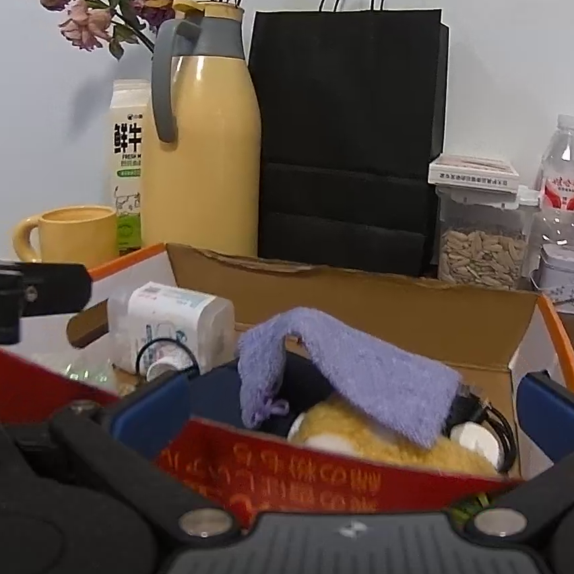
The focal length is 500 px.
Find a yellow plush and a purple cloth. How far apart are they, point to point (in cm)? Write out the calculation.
Yellow plush: pixel (329, 426), depth ≈ 20.9 cm
Purple cloth: pixel (408, 393), depth ≈ 22.8 cm
Difference across the image ≈ 3.7 cm
Depth difference = 22.8 − 20.9 = 1.9 cm
Total distance = √(difference across the image² + depth difference²) = √(3.7² + 1.9²) = 4.2 cm
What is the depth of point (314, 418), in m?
0.218
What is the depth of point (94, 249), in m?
0.486
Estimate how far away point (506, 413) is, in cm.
32.9
